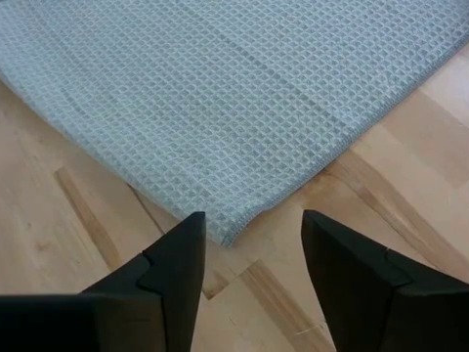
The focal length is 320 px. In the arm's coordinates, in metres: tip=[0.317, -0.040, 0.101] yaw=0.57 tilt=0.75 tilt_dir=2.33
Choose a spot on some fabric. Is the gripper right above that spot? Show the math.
Fabric: pixel (215, 94)
Going straight down, the gripper lands at: (273, 262)
Gap right in the picture ~ -0.040 m
Gap up in the picture ~ 0.134 m
Picture right, in the arm's axes = (cos(yaw), sin(yaw)) = (cos(0.57), sin(0.57)) = (0.842, 0.540)
Picture up, in the arm's axes = (-sin(yaw), cos(yaw)) = (-0.540, 0.842)
Move = gap right * picture right + gap up * picture up = -0.040 * (0.842, 0.540) + 0.134 * (-0.540, 0.842) = (-0.106, 0.091) m
New position = tip + move = (0.317, -0.040) + (-0.106, 0.091) = (0.211, 0.051) m
Distance to move = sqrt((-0.106)**2 + 0.091**2) = 0.140 m
Lined up (within 0.02 m)? 0.140 >= 0.02, so no
